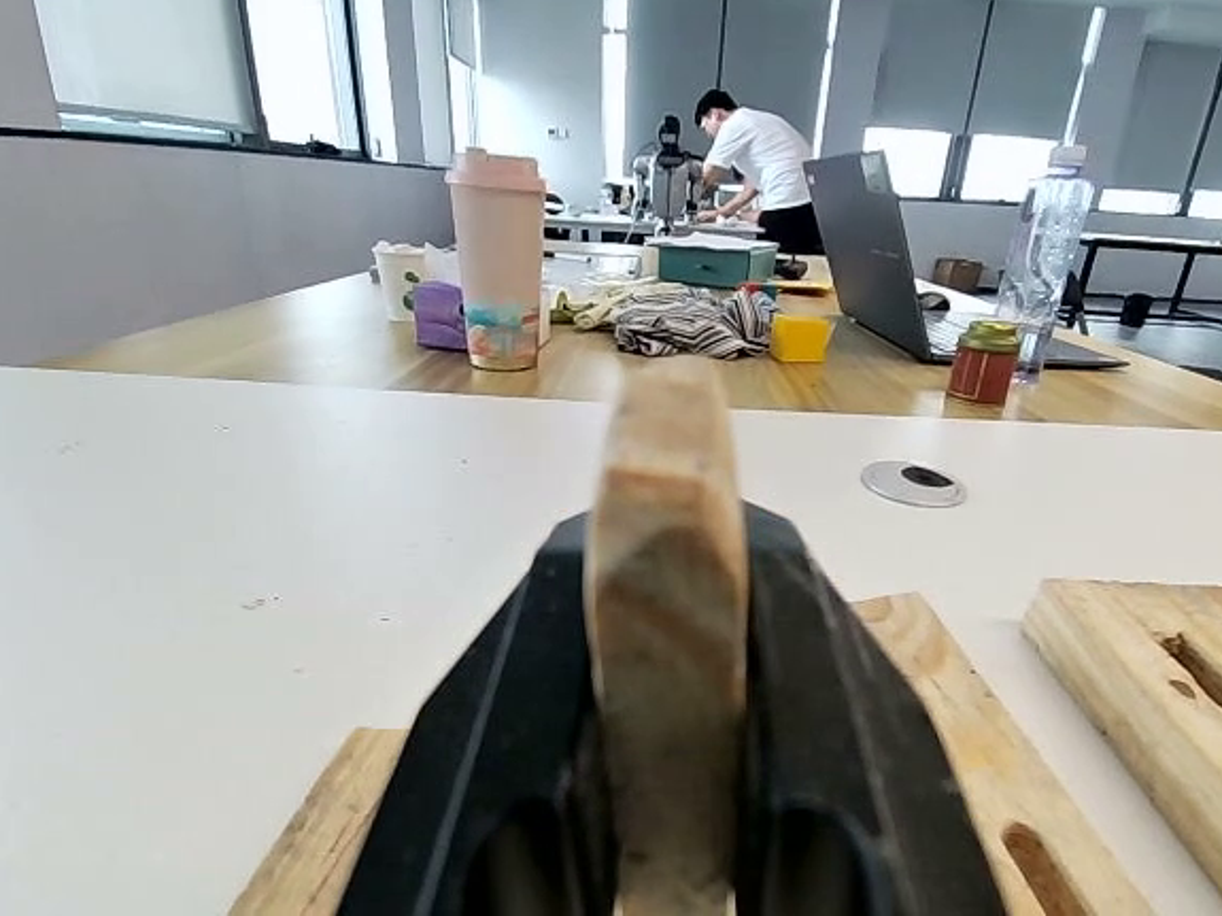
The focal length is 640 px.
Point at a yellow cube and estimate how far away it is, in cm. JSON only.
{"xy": [798, 336], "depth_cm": 62.7}
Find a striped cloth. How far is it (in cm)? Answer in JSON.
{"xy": [666, 321], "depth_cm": 64.0}
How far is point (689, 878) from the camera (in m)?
0.065
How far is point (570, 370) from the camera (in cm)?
56.3
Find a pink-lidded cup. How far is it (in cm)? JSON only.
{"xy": [496, 188], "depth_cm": 50.4}
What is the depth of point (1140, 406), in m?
0.545
